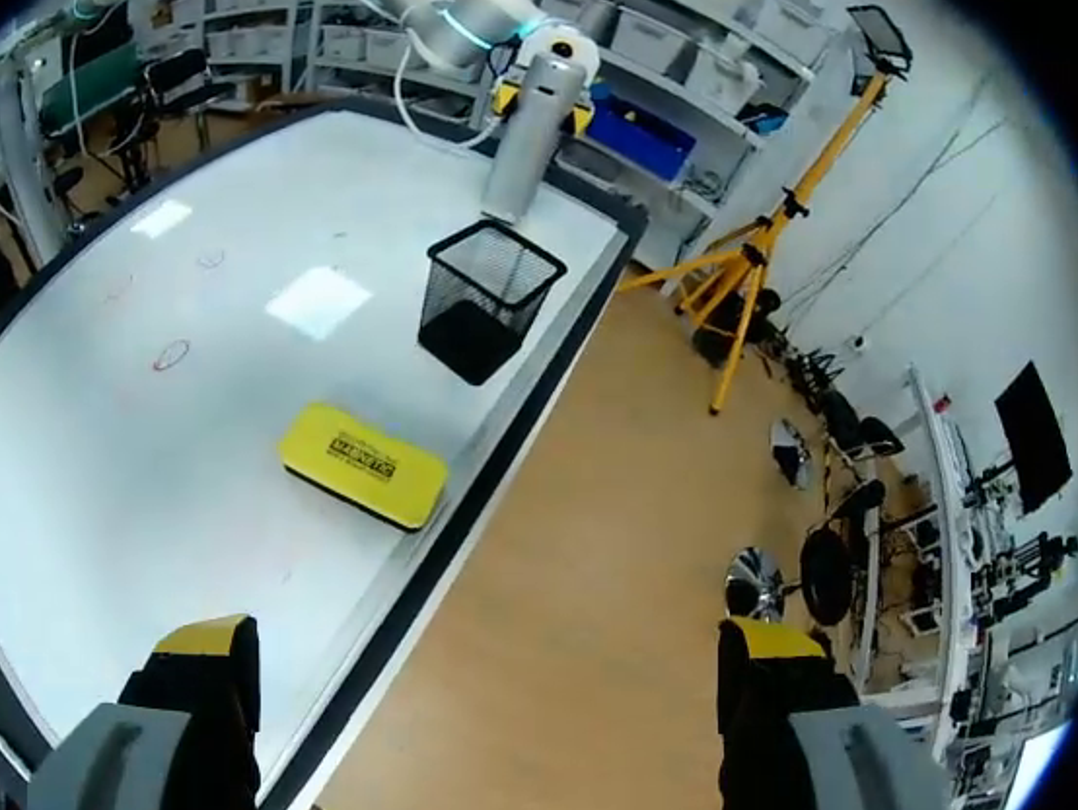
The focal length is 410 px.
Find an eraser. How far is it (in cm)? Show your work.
Position in the image: (362, 464)
Edge pixels: (344, 502), (380, 430)
Apparent span = √((380 − 344)² + (502 − 430)²) = 80 px
Physical span ≈ 5.3 cm
Distance = focal length × physical span / apparent span = 410 × 5.3 / 80 = 27.2 cm
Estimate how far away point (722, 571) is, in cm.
124.0
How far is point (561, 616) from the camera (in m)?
1.052
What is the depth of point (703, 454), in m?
1.439
